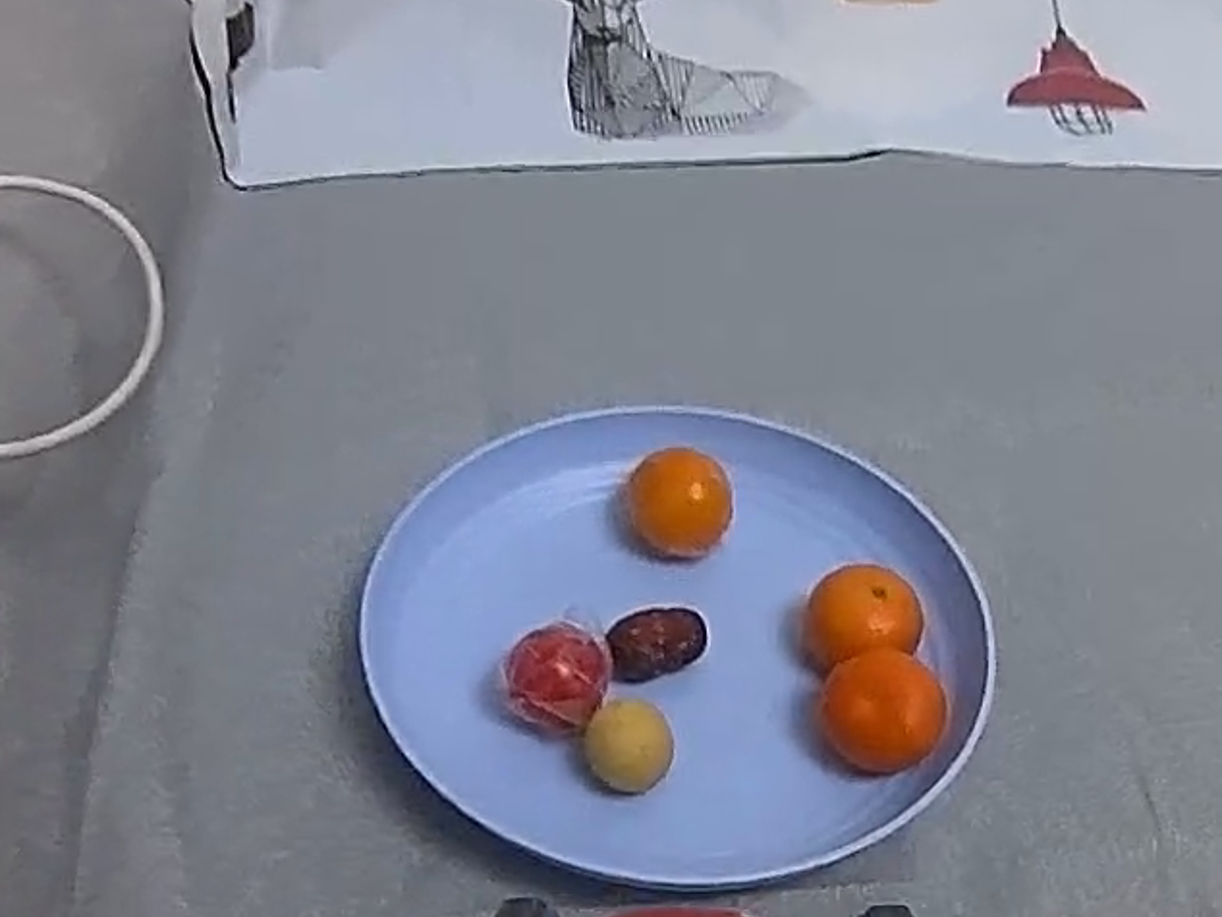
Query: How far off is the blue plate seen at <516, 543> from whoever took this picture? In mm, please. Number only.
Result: 492
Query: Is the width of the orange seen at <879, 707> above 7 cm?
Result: No
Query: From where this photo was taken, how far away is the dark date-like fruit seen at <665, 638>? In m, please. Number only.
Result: 0.451
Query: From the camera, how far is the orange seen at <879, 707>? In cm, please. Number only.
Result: 43.0
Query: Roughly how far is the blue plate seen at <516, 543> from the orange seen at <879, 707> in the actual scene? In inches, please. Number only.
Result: 5.6
